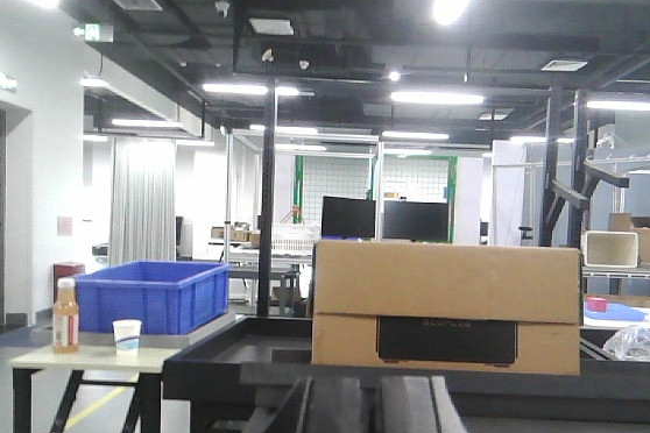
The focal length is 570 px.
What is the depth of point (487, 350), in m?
0.983
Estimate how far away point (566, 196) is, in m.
1.736
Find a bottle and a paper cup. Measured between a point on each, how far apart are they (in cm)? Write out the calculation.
Bottle: pixel (64, 317), depth ~ 146.1 cm
Paper cup: pixel (128, 335), depth ~ 146.2 cm
Gap across the image ~ 16.7 cm
Depth gap = 146.2 - 146.1 = 0.1 cm
Total distance = sqrt(gap across the image**2 + depth gap**2) = sqrt(16.7**2 + 0.1**2) = 16.7 cm
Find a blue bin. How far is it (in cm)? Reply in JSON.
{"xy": [152, 296], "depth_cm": 155.7}
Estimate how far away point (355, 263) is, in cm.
98.6
